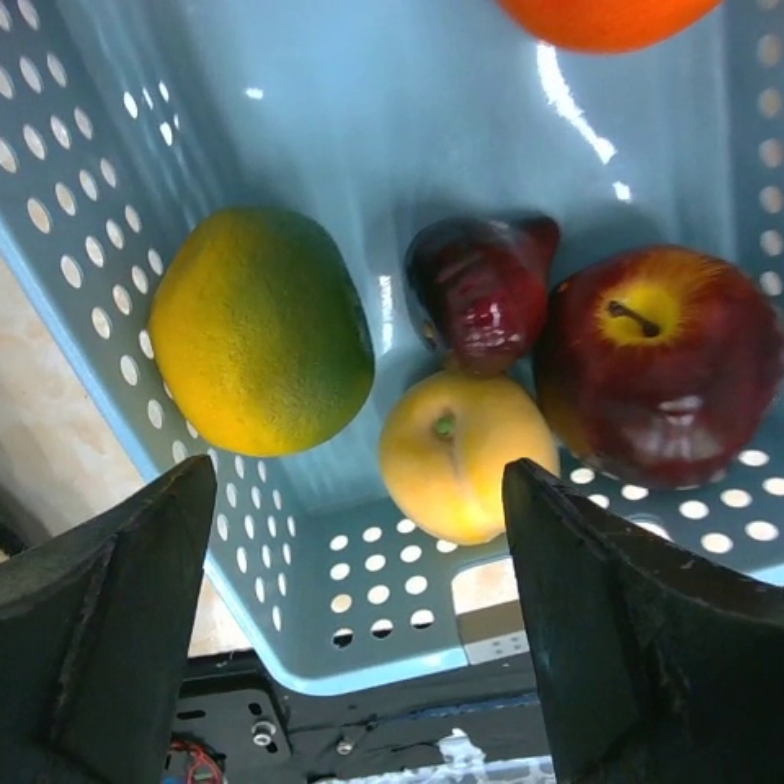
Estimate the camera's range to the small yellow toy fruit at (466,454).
By my estimate, the small yellow toy fruit at (466,454) is 21 centimeters from the camera.
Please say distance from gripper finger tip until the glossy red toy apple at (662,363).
From the end effector fingertips to the glossy red toy apple at (662,363) it is 10 centimeters.
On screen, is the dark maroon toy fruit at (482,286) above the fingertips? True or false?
True.
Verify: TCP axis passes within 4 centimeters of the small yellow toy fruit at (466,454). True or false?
false
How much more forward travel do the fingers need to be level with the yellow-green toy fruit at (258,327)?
The gripper's remaining advance to be level with the yellow-green toy fruit at (258,327) is 4 centimeters.
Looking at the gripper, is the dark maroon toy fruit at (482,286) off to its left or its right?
From the hand's current position, the dark maroon toy fruit at (482,286) is to the right.
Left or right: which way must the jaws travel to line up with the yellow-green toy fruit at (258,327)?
Relative to my fingers, the yellow-green toy fruit at (258,327) is on my left.
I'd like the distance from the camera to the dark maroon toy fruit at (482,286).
The distance between the lens and the dark maroon toy fruit at (482,286) is 19 centimeters.
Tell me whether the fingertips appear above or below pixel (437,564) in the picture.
The fingertips appear above pixel (437,564) in the picture.
